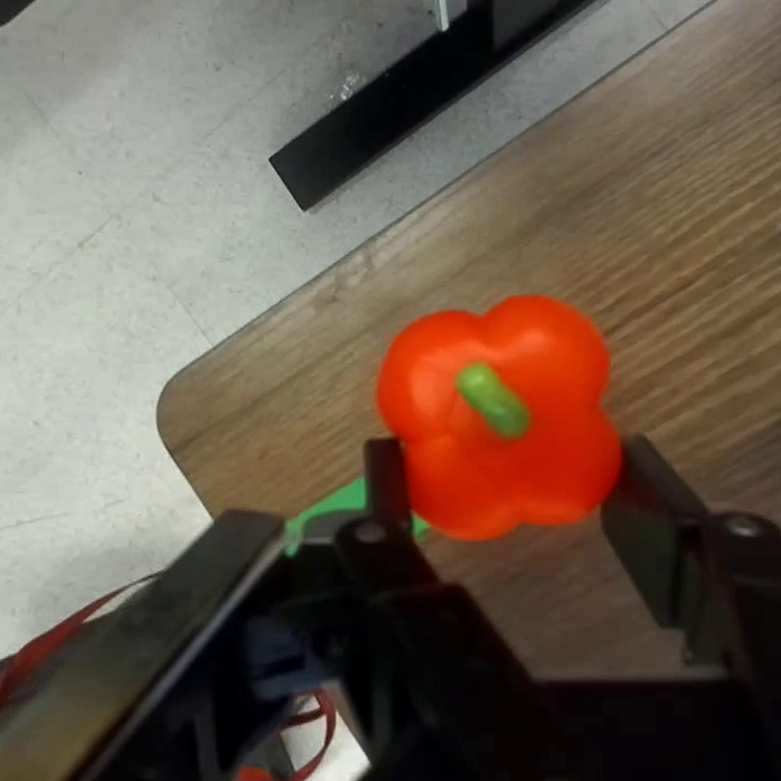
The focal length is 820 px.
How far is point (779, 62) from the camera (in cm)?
22.1
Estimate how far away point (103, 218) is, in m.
0.969
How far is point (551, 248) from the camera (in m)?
0.234
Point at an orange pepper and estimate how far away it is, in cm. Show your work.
Pixel: (515, 453)
Edge pixels: (480, 313), (520, 526)
Size in the image = √((520 − 480)² + (526 − 313)²) = 217 px
Physical size ≈ 4.1 cm
Distance = focal length × physical size / size in the image = 820 × 4.1 / 217 = 15.5 cm
